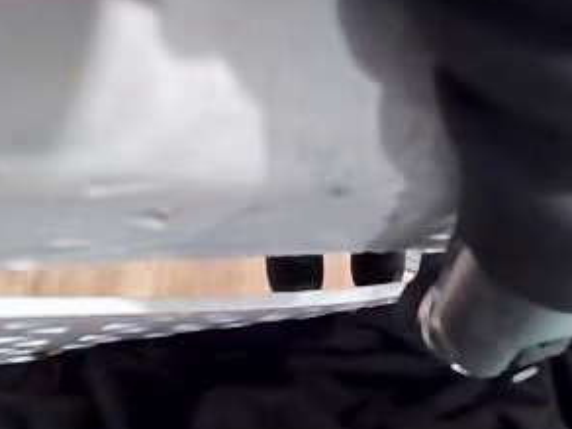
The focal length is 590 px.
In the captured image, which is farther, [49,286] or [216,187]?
[49,286]

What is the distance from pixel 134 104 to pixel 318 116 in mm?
19

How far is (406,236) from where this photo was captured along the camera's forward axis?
3.41 inches

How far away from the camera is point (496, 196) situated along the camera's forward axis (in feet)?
0.206

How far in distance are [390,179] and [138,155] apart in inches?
1.19

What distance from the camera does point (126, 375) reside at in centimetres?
16.4

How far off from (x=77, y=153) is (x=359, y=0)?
32mm

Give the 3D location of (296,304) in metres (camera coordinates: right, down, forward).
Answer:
(0.003, 0.021, 0.136)

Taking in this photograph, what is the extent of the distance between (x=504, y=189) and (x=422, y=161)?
0.014 metres

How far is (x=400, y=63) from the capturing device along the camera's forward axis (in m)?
0.066

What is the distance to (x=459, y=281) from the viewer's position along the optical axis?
82 mm

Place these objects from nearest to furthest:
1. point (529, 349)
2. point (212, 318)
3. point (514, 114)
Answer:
1. point (514, 114)
2. point (529, 349)
3. point (212, 318)

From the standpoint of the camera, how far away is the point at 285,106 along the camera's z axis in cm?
6.4

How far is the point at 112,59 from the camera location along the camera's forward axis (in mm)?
56

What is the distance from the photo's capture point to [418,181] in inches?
2.93

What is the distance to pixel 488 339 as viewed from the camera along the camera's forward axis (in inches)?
3.30

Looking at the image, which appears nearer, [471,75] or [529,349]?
[471,75]

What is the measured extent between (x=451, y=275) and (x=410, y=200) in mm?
15

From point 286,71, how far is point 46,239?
0.033 meters

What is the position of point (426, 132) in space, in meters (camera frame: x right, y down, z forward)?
(0.017, -0.010, 0.070)

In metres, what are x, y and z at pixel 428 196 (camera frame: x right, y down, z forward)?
(0.019, -0.002, 0.077)

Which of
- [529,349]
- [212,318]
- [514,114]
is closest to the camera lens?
[514,114]
